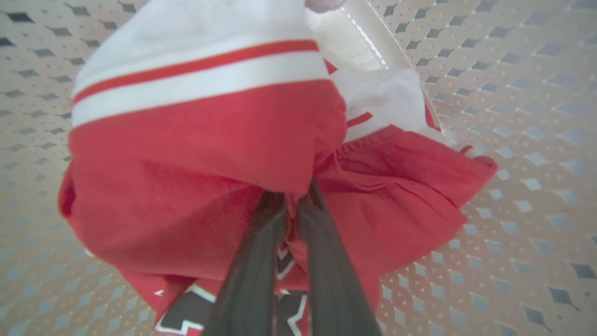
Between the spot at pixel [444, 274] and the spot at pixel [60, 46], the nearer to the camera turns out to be the spot at pixel [60, 46].
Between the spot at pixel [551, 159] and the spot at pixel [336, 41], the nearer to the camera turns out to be the spot at pixel [551, 159].
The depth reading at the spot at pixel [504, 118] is 4.4 inches.
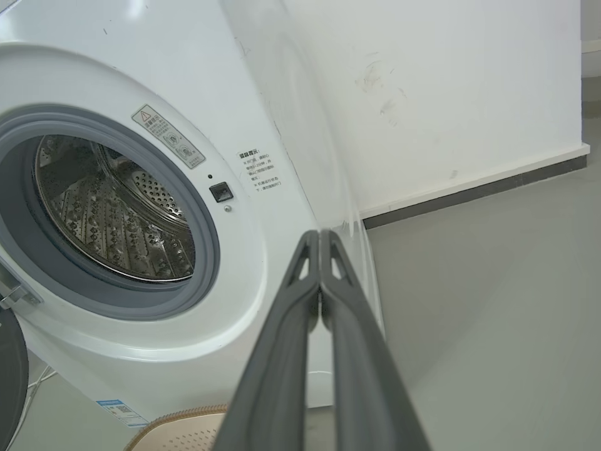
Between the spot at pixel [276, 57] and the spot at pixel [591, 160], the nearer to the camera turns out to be the spot at pixel [276, 57].
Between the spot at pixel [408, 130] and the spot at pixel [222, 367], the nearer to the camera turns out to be the spot at pixel [222, 367].
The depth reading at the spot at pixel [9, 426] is 18.7 inches.
